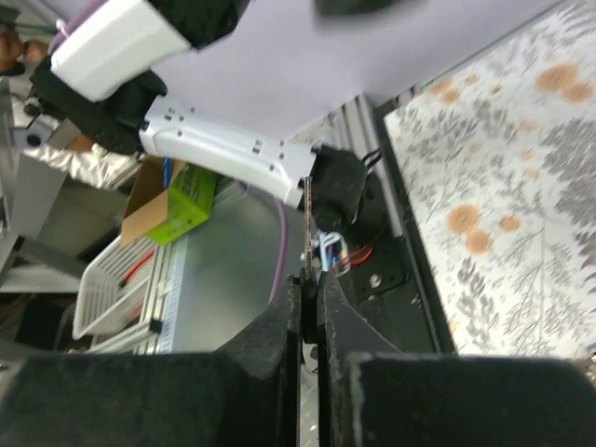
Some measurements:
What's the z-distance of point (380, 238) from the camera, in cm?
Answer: 53.9 centimetres
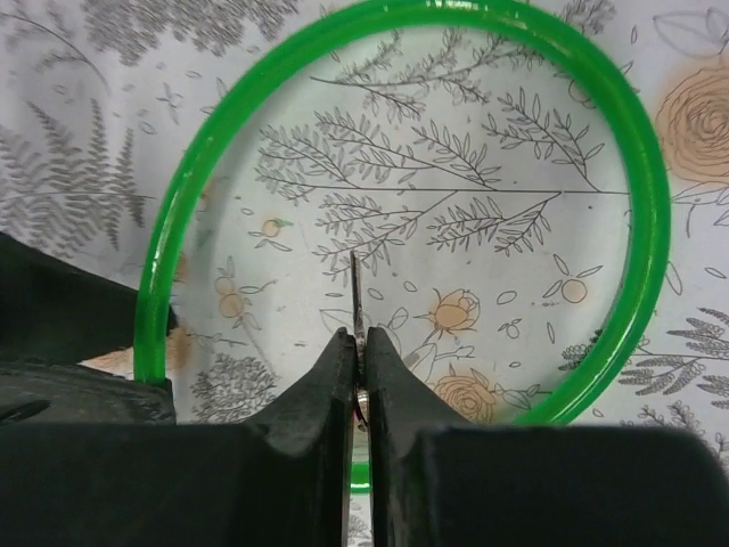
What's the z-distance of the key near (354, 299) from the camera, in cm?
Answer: 21.3 centimetres
